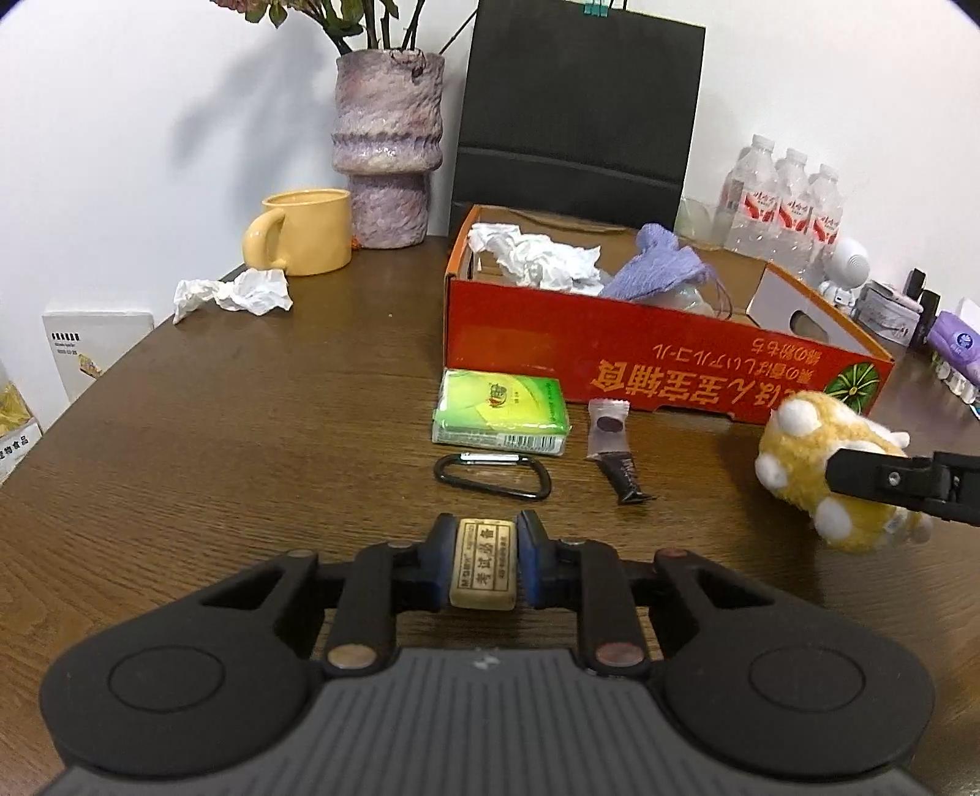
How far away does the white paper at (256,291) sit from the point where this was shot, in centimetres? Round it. 35 cm
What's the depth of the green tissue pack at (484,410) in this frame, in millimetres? 228 mm
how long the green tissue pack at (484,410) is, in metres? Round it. 0.07 m
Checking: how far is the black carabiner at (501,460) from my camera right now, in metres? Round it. 0.22 m
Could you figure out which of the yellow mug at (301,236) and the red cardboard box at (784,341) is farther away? the yellow mug
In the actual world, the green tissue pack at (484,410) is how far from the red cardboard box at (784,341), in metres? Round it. 0.19 m
